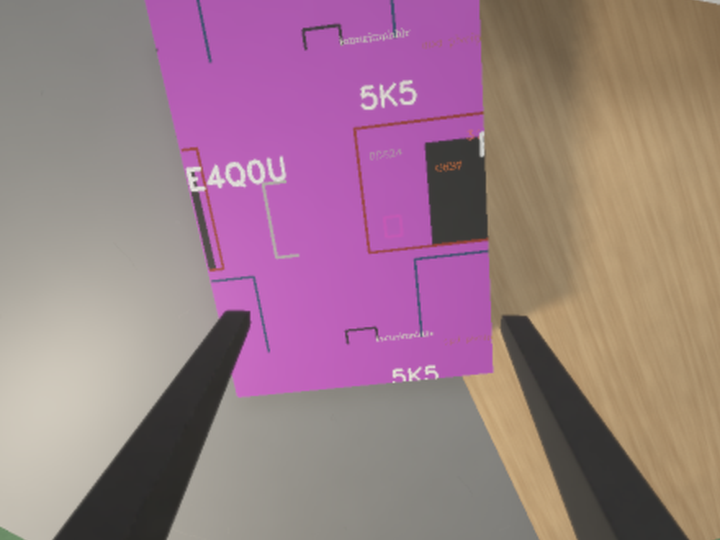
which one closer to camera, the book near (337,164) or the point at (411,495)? The book near (337,164)
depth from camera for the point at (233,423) Roughly 32.2 cm
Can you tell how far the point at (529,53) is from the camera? Roughly 24.7 cm
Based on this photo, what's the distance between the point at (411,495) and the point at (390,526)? Roughly 2.7 cm
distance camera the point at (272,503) Roughly 34.4 cm
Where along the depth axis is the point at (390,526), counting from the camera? Roughly 35.1 cm
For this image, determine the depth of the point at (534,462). Roughly 33.1 cm
